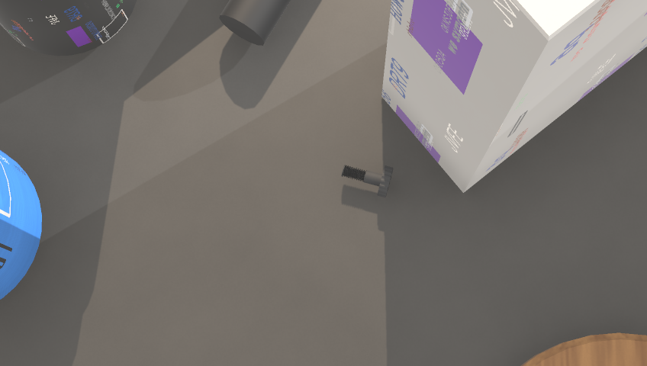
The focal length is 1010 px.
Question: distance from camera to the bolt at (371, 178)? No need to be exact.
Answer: 46 centimeters

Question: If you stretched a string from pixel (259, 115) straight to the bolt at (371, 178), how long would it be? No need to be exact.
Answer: 6 centimeters

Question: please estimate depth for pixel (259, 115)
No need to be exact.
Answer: 48 centimeters

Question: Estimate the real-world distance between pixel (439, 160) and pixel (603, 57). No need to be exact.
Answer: 10 centimeters

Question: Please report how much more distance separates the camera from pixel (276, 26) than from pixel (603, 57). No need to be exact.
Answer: 10 centimeters

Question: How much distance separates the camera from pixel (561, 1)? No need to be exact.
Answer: 27 centimeters

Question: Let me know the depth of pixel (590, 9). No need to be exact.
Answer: 27 centimeters

